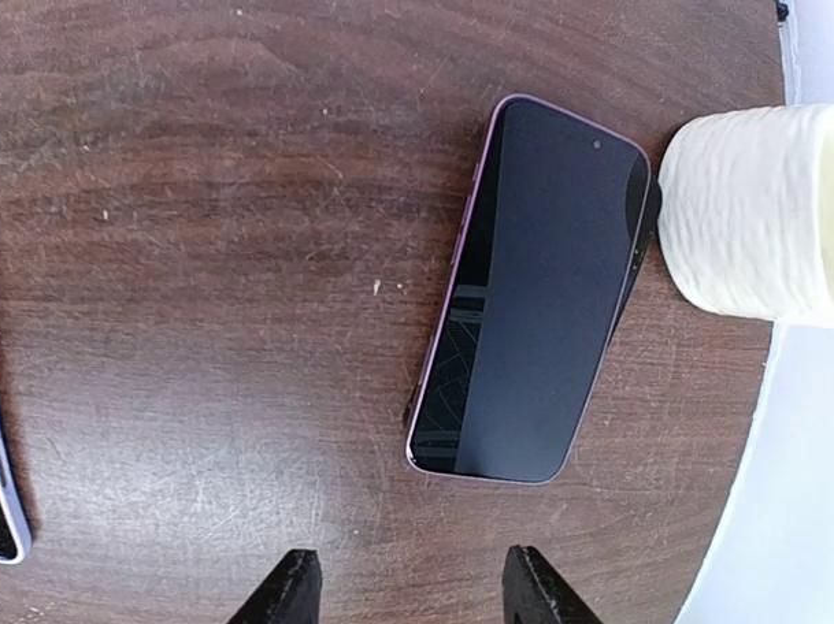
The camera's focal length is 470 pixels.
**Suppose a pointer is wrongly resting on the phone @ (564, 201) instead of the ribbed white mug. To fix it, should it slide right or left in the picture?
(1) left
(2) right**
(2)

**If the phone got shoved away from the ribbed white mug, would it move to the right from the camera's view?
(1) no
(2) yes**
(1)

